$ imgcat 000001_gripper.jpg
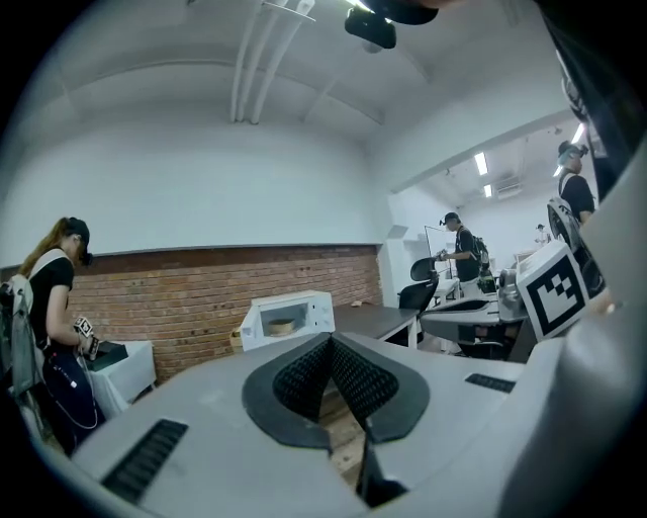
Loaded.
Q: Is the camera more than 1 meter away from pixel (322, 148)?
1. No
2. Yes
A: 2
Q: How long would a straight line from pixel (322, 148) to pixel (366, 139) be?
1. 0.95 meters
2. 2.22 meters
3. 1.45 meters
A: 1
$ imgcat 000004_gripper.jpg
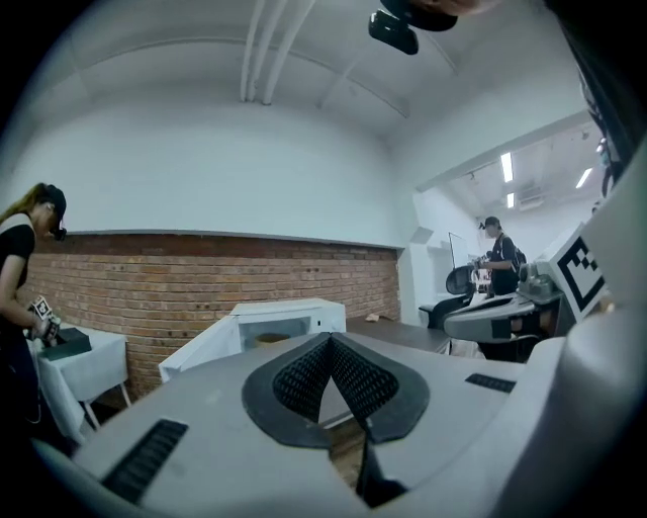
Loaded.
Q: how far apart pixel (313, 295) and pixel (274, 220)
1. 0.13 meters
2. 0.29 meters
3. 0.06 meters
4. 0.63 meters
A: 4
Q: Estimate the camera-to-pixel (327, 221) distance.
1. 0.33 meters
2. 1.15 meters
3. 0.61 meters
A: 2
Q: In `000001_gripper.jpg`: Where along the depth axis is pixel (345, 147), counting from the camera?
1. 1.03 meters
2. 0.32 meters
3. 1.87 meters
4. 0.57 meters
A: 3
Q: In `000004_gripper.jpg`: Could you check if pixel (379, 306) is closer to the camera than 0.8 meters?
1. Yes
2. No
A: 2
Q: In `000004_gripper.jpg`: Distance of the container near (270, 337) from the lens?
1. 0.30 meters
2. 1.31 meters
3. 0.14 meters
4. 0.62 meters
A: 4
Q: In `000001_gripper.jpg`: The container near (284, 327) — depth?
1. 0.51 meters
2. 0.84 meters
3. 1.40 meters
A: 2
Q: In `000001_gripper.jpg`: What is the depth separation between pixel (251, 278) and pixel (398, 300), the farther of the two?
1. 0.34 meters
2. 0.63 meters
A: 2
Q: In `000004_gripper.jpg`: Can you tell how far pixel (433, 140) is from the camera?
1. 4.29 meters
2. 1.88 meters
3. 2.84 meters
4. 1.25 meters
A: 4
